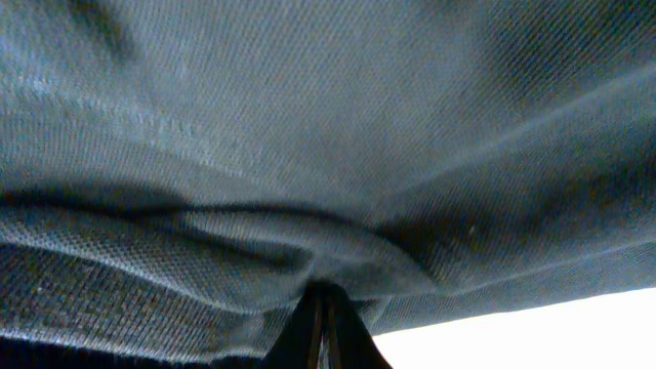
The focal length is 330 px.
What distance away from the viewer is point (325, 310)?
0.08 m

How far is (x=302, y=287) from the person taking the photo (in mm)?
93

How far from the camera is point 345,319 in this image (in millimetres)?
72

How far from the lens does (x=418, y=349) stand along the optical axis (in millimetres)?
144

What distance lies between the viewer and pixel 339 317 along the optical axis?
2.87 inches

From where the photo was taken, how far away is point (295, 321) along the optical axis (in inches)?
2.82

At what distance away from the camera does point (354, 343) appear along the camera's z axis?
0.06 metres

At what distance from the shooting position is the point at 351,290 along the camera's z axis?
0.10 m
